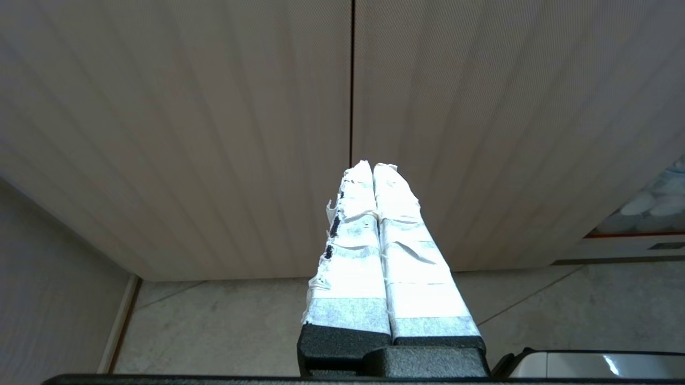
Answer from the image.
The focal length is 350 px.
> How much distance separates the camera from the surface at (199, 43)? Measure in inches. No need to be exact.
11 inches
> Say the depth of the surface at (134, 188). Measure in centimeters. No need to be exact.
44 centimeters
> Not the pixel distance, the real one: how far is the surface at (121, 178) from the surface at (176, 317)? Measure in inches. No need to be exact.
16 inches
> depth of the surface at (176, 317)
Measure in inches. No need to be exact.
29 inches
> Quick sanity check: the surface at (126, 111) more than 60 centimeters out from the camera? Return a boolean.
false
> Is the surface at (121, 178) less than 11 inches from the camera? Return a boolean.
false
